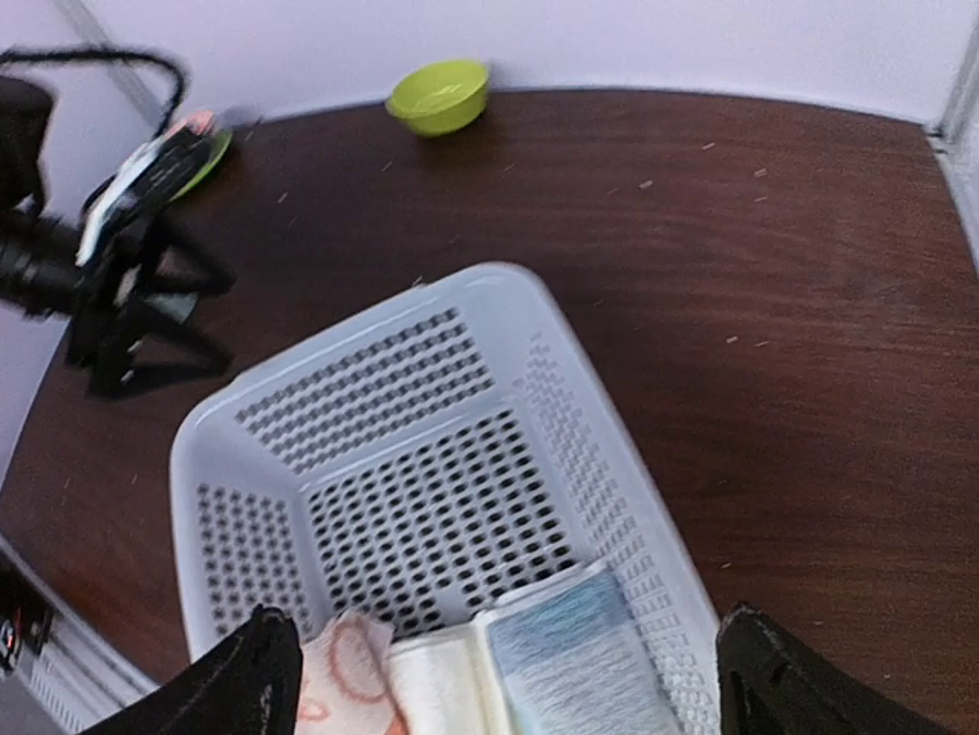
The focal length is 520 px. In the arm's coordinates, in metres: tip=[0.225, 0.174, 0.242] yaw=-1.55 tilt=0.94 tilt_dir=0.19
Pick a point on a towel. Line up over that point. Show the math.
Towel: at (566, 643)
Where the gripper would land: (585, 632)
Offset right in the image ≈ -0.010 m
Offset up in the image ≈ -0.006 m
Image right, in the arm's axes = (cos(yaw), sin(yaw)) = (cos(-1.55), sin(-1.55)) = (0.021, -1.000)
Image up, in the arm's axes = (-sin(yaw), cos(yaw)) = (1.000, 0.021)
Move = offset right × image right + offset up × image up = -0.010 × (0.021, -1.000) + (-0.006) × (1.000, 0.021) = (-0.006, 0.010) m
Goal = tip + move = (0.225, 0.174) + (-0.006, 0.010) = (0.219, 0.184) m
Length of the move = √((-0.006)² + 0.010²) = 0.012 m
Lined up before the move (within 0.02 m)? 0.012 < 0.02, so yes
